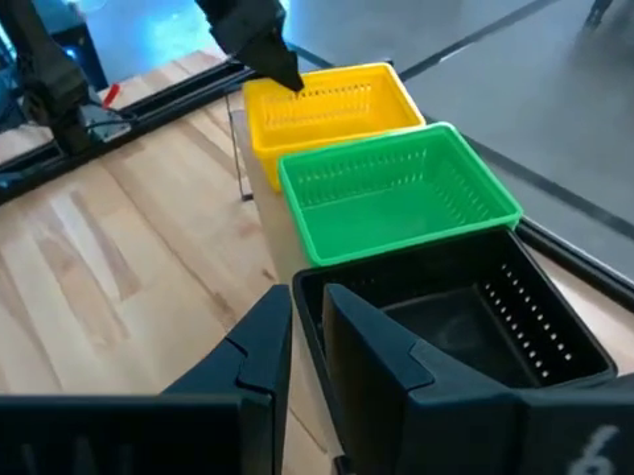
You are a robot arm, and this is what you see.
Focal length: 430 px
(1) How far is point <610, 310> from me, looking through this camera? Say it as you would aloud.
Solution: fifty-one centimetres
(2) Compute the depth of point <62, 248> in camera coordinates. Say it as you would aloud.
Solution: fifty-six centimetres
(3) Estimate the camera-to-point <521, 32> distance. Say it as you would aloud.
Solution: two hundred eighty-three centimetres
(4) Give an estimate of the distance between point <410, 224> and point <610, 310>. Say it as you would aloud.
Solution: twenty-nine centimetres
